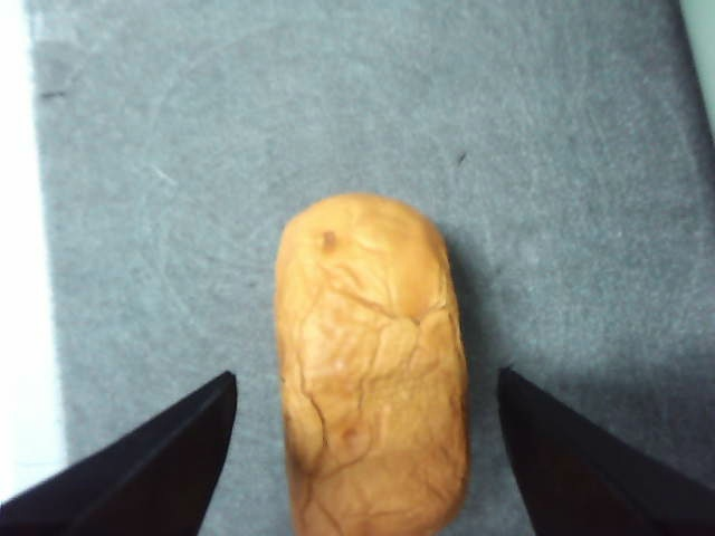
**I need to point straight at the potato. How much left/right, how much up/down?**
That's 0 millimeters right and 12 millimeters up.

